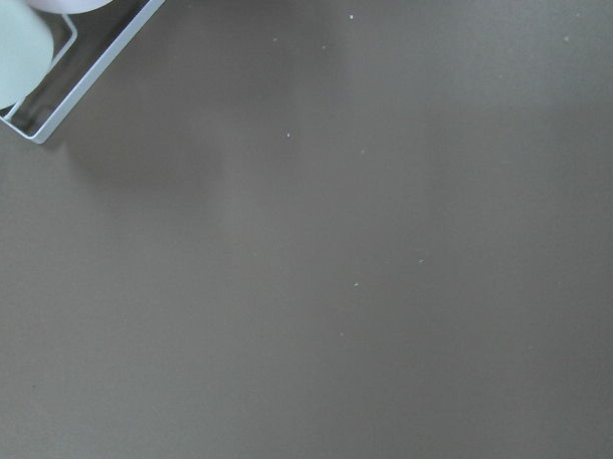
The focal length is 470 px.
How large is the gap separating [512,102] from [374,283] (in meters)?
0.187

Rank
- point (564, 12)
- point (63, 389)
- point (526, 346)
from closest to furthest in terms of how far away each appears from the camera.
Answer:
1. point (63, 389)
2. point (526, 346)
3. point (564, 12)

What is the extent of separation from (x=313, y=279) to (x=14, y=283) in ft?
0.727

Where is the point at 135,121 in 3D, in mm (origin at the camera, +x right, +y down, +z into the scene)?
(-131, -83, 359)

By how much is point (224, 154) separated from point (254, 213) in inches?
2.03

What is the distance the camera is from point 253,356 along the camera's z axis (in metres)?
0.353

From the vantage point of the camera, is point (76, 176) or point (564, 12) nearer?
point (76, 176)

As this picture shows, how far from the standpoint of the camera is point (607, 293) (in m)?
0.378

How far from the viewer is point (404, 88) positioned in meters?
0.378

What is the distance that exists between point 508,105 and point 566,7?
10.1 centimetres

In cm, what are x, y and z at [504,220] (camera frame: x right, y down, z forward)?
(15.9, -0.7, 37.6)

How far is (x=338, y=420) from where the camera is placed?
1.161 ft

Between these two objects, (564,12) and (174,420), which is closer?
(174,420)

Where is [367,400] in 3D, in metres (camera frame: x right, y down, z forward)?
(0.047, 0.131, 0.357)

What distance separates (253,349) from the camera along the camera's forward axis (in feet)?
1.159

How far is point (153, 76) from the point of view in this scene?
363 millimetres

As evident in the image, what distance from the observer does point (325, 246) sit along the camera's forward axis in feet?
1.192

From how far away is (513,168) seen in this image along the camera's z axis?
0.379 metres

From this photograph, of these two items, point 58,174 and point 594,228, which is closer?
point 58,174

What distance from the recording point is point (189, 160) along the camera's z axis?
36.0cm

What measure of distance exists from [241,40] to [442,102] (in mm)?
168

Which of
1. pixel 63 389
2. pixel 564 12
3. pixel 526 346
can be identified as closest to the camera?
pixel 63 389

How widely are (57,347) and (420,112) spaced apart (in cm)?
33.1
